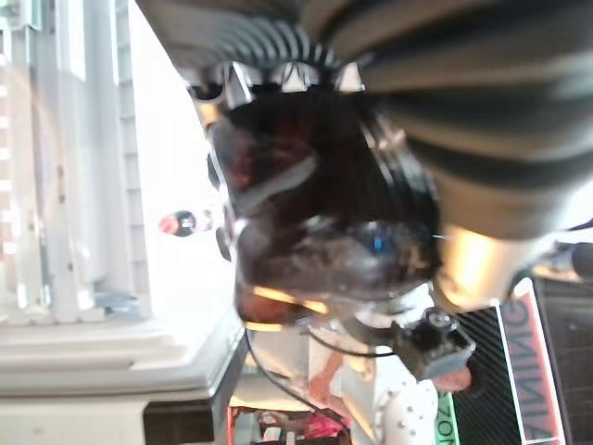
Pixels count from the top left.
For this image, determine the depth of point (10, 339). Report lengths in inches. 7.9 inches.
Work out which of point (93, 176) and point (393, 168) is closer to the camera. Point (393, 168).
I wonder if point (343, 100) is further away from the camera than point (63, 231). No.
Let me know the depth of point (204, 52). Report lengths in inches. 3.1 inches.
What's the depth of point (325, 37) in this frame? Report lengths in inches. 2.5 inches.
